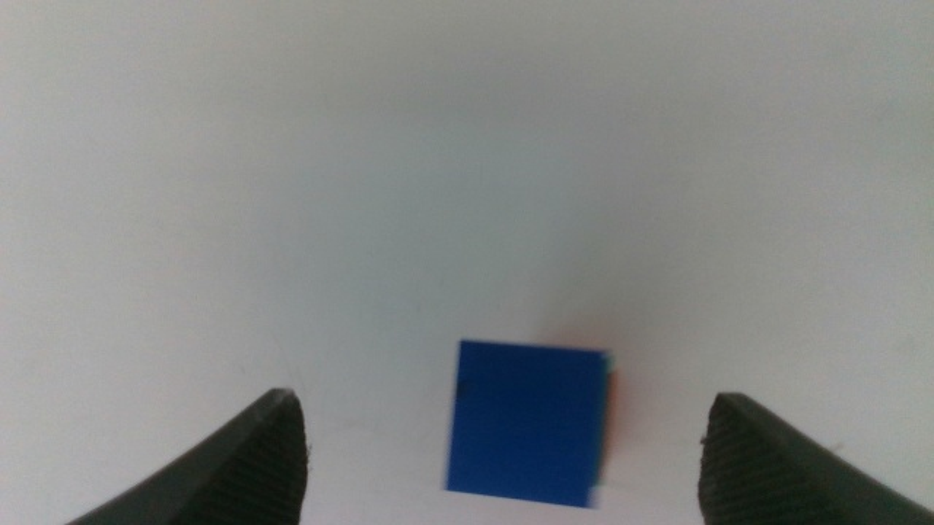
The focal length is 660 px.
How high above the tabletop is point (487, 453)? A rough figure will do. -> 0.13 m
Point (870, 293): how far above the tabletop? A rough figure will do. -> 0.00 m
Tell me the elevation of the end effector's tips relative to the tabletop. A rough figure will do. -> 0.23 m
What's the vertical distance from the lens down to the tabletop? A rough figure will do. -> 0.35 m
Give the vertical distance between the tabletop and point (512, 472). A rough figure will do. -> 0.13 m
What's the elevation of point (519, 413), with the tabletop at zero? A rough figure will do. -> 0.13 m
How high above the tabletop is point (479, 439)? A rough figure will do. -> 0.13 m
